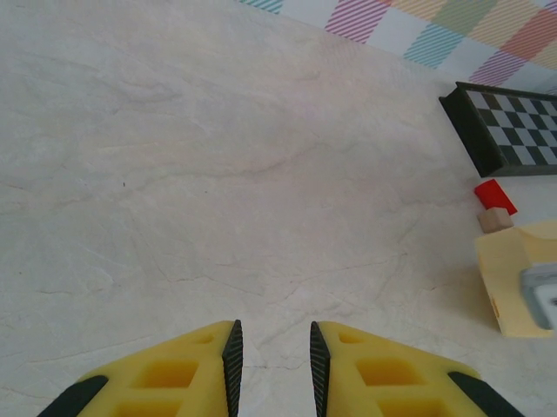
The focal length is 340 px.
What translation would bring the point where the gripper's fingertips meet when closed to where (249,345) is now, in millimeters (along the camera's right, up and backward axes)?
(-24, -93, -228)

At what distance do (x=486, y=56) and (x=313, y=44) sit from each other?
37.6 centimetres

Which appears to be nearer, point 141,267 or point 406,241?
point 141,267

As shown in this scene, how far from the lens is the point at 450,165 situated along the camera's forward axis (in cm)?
56.7

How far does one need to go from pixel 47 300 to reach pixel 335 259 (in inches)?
11.28

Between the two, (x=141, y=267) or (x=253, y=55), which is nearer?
(x=141, y=267)

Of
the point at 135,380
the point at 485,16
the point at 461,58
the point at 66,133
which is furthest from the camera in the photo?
the point at 461,58

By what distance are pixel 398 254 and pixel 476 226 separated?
176mm

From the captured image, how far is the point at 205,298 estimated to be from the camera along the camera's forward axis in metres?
0.33

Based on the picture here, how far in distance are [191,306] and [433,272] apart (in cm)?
31.4

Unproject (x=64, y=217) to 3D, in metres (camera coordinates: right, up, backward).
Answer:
(-0.193, -0.007, -0.313)

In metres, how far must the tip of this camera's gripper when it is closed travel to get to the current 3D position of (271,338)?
0.26

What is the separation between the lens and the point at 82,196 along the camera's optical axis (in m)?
0.33

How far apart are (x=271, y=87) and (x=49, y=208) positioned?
0.33 m

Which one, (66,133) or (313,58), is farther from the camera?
(313,58)

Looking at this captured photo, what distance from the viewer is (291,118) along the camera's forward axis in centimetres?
48.0

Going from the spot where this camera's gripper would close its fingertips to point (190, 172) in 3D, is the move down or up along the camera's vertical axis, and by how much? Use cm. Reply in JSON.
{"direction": "up", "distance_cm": 7.7}

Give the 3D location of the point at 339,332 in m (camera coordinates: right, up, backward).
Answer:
(0.016, -0.029, -0.080)

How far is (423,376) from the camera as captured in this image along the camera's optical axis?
60mm

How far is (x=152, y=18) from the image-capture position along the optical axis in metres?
0.47

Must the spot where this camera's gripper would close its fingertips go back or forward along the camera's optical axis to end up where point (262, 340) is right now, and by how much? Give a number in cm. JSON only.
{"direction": "forward", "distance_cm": 23.5}

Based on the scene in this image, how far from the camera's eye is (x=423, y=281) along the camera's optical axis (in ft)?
1.42

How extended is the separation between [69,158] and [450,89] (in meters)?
0.69

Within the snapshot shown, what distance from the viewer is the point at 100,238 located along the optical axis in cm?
31.6

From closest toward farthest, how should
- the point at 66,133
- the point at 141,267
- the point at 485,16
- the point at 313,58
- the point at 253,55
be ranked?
the point at 141,267 → the point at 66,133 → the point at 253,55 → the point at 313,58 → the point at 485,16

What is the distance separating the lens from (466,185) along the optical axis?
22.01 inches

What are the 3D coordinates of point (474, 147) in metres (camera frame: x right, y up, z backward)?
(0.353, 0.110, -0.594)
